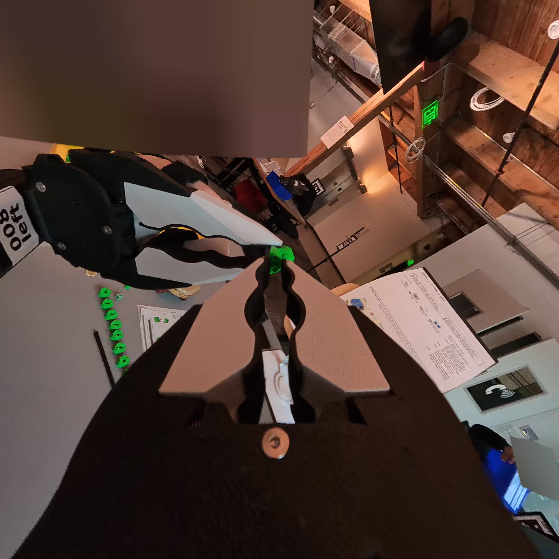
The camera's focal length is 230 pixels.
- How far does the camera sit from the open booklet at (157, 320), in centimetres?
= 46.7
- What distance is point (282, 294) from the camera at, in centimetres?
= 299.9
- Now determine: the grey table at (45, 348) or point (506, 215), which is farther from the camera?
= point (506, 215)
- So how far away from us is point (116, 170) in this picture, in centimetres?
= 13.8
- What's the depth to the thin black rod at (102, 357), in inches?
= 14.0
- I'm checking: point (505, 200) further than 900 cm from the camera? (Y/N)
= N.
